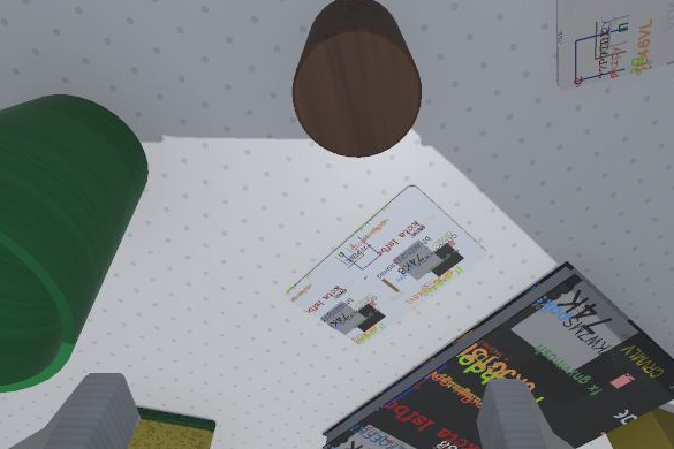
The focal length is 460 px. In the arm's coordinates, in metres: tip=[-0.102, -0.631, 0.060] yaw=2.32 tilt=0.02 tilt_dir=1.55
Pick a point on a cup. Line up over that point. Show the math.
Cup: at (57, 226)
Going straight down, the gripper lands at: (325, 200)
Error right in the picture ≈ -0.065 m
Error up in the picture ≈ 0.032 m (as if seen from straight overhead; perspective puts the point's pixel below the landing spot)
Picture right, in the arm's axes = (cos(yaw), sin(yaw)) = (cos(2.32), sin(2.32)) = (-0.681, 0.732)
Picture up, in the arm's axes = (-sin(yaw), cos(yaw)) = (-0.732, -0.681)
Move = error right * picture right + error up * picture up = -0.065 * (-0.681, 0.732) + 0.032 * (-0.732, -0.681) = (0.021, -0.069) m
New position = tip + move = (-0.102, -0.631) + (0.021, -0.069) = (-0.081, -0.700) m
Length of the move = sqrt(0.021^2 + (-0.069)^2) = 0.072 m
Lined up before moving (within 0.02 m)? 0.072 >= 0.02, so no
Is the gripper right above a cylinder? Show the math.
Cylinder: at (356, 80)
Going straight down, the gripper lands at: (325, 200)
Error right in the picture ≈ 0.012 m
Error up in the picture ≈ 0.066 m
Picture right, in the arm's axes = (cos(yaw), sin(yaw)) = (cos(2.32), sin(2.32)) = (-0.681, 0.732)
Picture up, in the arm's axes = (-sin(yaw), cos(yaw)) = (-0.732, -0.681)
Move = error right * picture right + error up * picture up = 0.012 * (-0.681, 0.732) + 0.066 * (-0.732, -0.681) = (-0.056, -0.036) m
New position = tip + move = (-0.102, -0.631) + (-0.056, -0.036) = (-0.158, -0.667) m
Length of the move = sqrt((-0.056)^2 + (-0.036)^2) = 0.067 m
Lined up (within 0.02 m)? 0.067 >= 0.02, so no
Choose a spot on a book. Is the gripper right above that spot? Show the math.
Book: at (529, 343)
Going straight down, the gripper lands at: (325, 200)
Error right in the picture ≈ 0.105 m
Error up in the picture ≈ -0.078 m
Picture right, in the arm's axes = (cos(yaw), sin(yaw)) = (cos(2.32), sin(2.32)) = (-0.681, 0.732)
Picture up, in the arm's axes = (-sin(yaw), cos(yaw)) = (-0.732, -0.681)
Move = error right * picture right + error up * picture up = 0.105 * (-0.681, 0.732) + (-0.078) * (-0.732, -0.681) = (-0.014, 0.130) m
New position = tip + move = (-0.102, -0.631) + (-0.014, 0.130) = (-0.116, -0.501) m
Length of the move = sqrt((-0.014)^2 + 0.130^2) = 0.131 m
Lined up (within 0.02 m)? 0.131 >= 0.02, so no
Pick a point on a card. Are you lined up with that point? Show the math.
Card: at (387, 267)
Going straight down, the gripper lands at: (325, 200)
Error right in the picture ≈ 0.029 m
Error up in the picture ≈ -0.036 m
Picture right, in the arm's axes = (cos(yaw), sin(yaw)) = (cos(2.32), sin(2.32)) = (-0.681, 0.732)
Picture up, in the arm's axes = (-sin(yaw), cos(yaw)) = (-0.732, -0.681)
Move = error right * picture right + error up * picture up = 0.029 * (-0.681, 0.732) + (-0.036) * (-0.732, -0.681) = (0.007, 0.046) m
New position = tip + move = (-0.102, -0.631) + (0.007, 0.046) = (-0.095, -0.585) m
Length of the move = sqrt(0.007^2 + 0.046^2) = 0.047 m
Lined up (within 0.02 m)? 0.047 >= 0.02, so no
